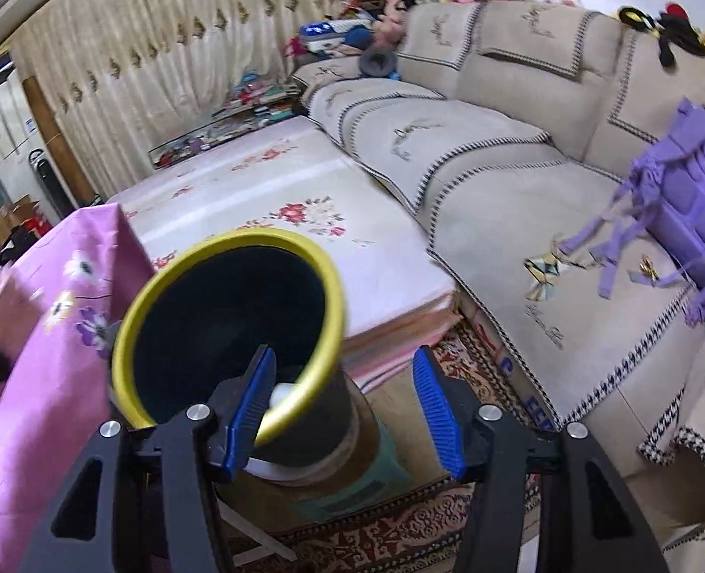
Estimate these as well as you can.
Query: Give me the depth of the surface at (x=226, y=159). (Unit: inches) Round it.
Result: Around 70in.
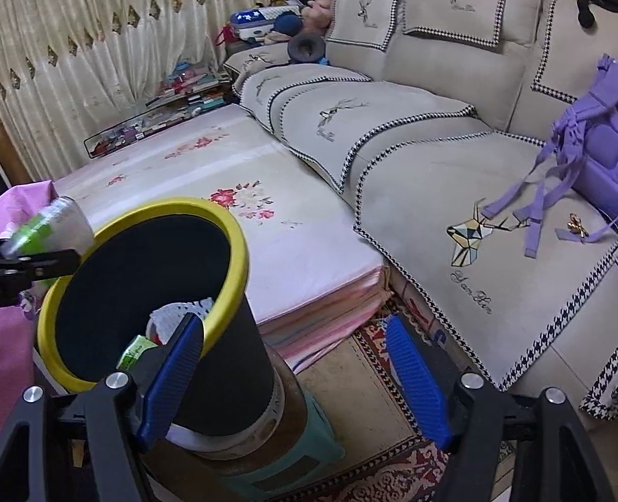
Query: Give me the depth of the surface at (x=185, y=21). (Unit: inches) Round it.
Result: Around 76in.
